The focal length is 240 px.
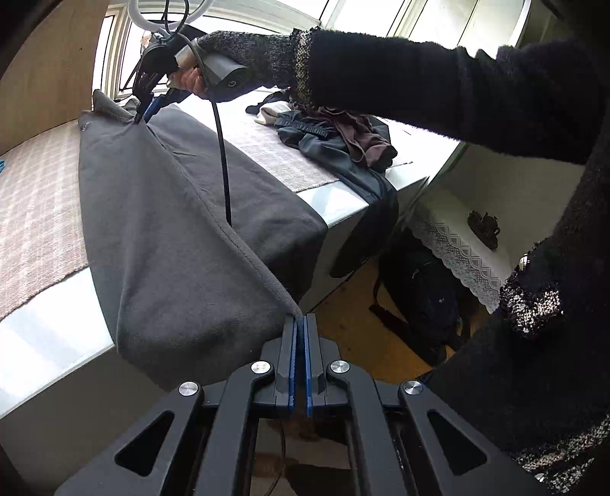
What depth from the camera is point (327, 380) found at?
0.243 ft

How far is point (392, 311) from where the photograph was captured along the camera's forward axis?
85.7 cm

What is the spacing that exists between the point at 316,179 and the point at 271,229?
6.75 inches

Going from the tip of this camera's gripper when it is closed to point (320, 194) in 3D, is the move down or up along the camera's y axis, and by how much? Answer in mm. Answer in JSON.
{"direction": "up", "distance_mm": 126}

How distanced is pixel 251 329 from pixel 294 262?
4.92 inches

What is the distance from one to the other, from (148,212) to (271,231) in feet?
0.420

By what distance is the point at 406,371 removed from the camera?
755 mm

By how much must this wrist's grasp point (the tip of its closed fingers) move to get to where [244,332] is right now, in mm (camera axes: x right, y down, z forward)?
(-35, 13, 6)

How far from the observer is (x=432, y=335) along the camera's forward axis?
797mm

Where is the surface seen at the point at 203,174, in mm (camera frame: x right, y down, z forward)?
(-123, -101, 262)

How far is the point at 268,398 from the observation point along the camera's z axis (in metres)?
0.065

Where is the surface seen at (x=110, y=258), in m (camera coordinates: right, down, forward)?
(-0.168, 0.002, 0.154)

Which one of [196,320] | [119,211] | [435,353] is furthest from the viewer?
[435,353]

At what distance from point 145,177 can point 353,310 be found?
786mm

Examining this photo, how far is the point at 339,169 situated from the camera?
38.0 centimetres

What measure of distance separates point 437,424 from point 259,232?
0.215m

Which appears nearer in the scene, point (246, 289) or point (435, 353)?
point (246, 289)

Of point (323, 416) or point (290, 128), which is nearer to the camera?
point (323, 416)

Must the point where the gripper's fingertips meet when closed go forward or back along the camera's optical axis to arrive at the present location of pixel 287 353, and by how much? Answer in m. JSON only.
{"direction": "back", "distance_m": 0.044}

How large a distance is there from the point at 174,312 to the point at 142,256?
0.205 feet

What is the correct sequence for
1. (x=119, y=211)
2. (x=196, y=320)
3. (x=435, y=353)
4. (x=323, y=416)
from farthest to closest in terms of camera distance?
(x=435, y=353)
(x=119, y=211)
(x=196, y=320)
(x=323, y=416)

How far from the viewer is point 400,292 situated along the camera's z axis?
86.2 cm

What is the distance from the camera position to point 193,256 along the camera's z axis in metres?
0.163

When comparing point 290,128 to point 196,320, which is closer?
point 196,320

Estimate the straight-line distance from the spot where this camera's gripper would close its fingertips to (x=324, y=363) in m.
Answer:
0.050

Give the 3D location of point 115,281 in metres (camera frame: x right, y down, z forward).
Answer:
(-0.151, 0.021, 0.144)

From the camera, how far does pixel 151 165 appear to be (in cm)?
22.6
